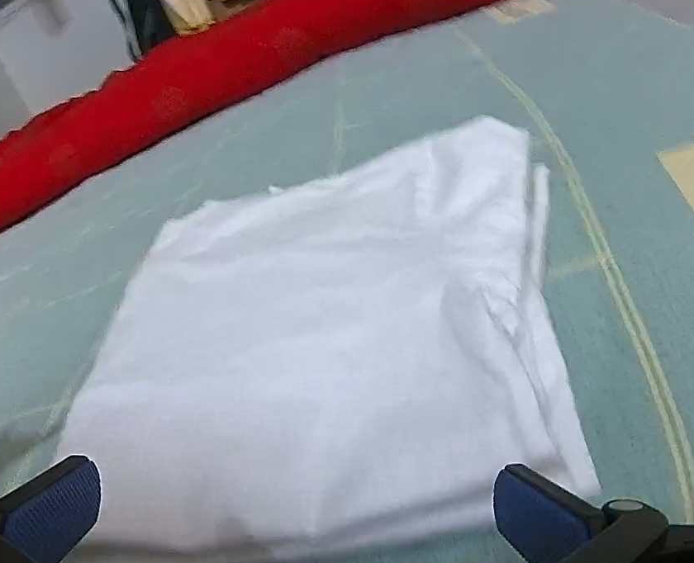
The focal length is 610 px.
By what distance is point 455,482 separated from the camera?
7.17 inches

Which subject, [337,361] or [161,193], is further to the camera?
[161,193]

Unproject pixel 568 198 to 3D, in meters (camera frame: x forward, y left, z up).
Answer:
(0.313, -0.119, 0.045)

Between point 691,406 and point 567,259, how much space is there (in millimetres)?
104

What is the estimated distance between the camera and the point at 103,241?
55.8 cm

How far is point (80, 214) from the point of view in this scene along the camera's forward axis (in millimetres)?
705

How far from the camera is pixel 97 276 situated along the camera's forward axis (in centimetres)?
48.9

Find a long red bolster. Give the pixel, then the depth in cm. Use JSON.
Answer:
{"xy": [286, 44], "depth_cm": 79.7}

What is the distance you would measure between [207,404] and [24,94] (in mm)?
2680

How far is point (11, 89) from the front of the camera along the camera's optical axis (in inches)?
91.95

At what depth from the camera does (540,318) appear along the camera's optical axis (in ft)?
0.74

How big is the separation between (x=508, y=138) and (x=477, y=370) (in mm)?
172

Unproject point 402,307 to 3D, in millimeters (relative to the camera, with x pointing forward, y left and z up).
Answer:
(263, -24, -11)

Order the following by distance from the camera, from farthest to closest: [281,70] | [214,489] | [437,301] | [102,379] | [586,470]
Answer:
[281,70], [102,379], [437,301], [214,489], [586,470]

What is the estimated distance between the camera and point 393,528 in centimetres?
18.4

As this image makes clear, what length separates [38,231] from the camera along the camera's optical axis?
733mm

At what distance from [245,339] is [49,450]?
5.08 inches

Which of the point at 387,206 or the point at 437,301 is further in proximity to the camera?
the point at 387,206
